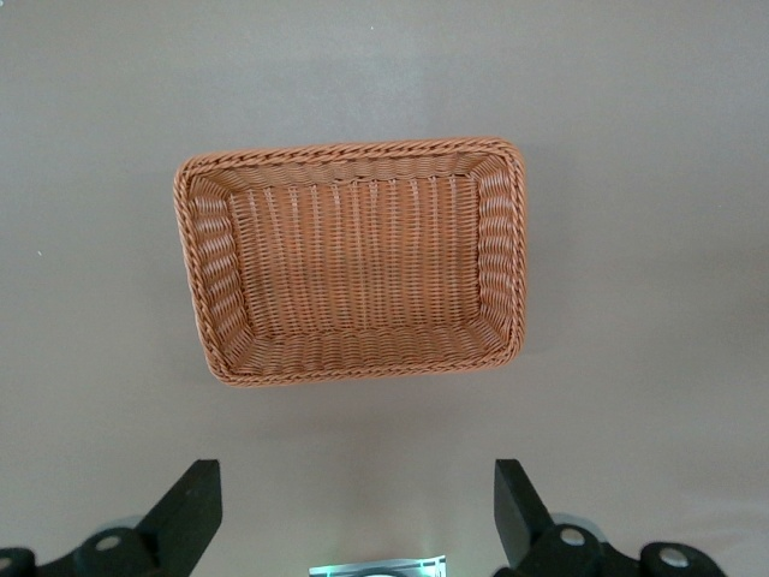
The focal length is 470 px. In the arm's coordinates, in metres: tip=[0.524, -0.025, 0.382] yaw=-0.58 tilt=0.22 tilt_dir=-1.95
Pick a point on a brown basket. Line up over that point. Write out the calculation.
Brown basket: at (343, 261)
Where the gripper would land: (363, 249)
Gap right in the image ≈ -0.024 m
Gap up in the image ≈ -0.013 m
Image right, in the arm's axes = (cos(yaw), sin(yaw)) = (cos(-0.58), sin(-0.58)) = (0.836, -0.548)
Image up, in the arm's axes = (-sin(yaw), cos(yaw)) = (0.548, 0.836)
Move = gap right * image right + gap up * image up = -0.024 * (0.836, -0.548) + (-0.013) * (0.548, 0.836) = (-0.027, 0.002) m
New position = tip + move = (0.524, -0.025) + (-0.027, 0.002) = (0.497, -0.023) m
Distance to move = sqrt((-0.027)^2 + 0.002^2) = 0.027 m
Lined up before moving (within 0.02 m)? 0.027 >= 0.02, so no
